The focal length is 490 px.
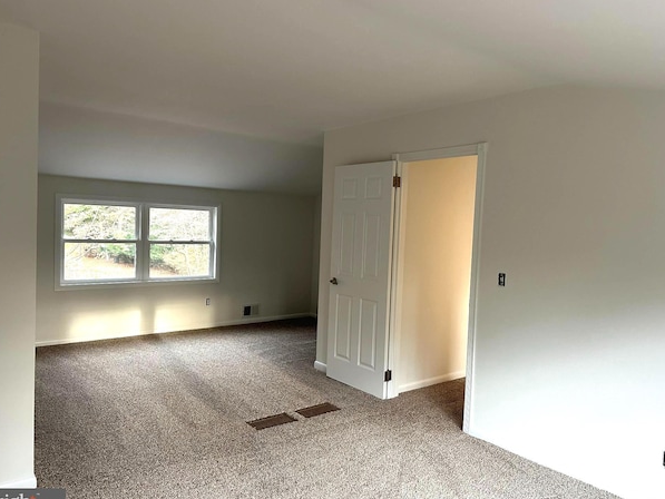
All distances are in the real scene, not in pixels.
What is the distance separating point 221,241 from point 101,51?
165 inches

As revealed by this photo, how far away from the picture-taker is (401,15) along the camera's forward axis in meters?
2.00

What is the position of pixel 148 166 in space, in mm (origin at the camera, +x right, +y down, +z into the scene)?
(-2068, -935, 5481)

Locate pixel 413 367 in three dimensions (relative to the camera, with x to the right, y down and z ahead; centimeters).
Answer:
(73, 105, 434)

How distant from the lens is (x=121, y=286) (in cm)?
596

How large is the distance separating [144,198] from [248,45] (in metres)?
4.10

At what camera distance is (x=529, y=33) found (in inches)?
79.7

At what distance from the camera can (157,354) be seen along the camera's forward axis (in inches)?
205

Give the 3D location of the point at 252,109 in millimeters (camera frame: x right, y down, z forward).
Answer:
(-646, -1127, 3920)

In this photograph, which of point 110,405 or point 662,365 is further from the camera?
point 110,405

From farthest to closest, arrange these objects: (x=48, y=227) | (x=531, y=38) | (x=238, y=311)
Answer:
(x=238, y=311), (x=48, y=227), (x=531, y=38)

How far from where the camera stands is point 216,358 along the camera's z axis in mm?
5160

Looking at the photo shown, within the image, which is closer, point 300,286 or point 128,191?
point 128,191

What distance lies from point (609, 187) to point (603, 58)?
787 mm

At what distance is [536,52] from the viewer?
2.31m

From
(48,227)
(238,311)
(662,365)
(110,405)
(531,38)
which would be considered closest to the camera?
(531,38)

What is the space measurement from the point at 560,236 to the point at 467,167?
1.74 meters

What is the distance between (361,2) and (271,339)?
475cm

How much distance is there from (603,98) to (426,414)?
2496 millimetres

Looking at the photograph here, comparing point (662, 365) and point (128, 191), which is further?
point (128, 191)

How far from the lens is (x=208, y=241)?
6741mm

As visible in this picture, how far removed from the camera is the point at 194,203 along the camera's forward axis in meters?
6.46

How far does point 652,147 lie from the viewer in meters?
2.54
